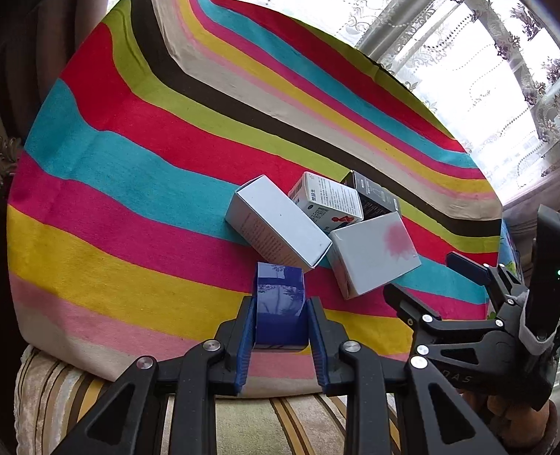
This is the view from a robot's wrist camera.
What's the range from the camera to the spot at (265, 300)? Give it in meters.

0.106 m

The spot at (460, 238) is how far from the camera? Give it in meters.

0.437 m

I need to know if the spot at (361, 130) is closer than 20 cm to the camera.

No

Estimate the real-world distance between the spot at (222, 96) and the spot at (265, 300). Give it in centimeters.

28.7 cm

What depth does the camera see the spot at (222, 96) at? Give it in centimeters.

27.4 cm

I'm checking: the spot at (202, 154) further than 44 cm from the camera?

No

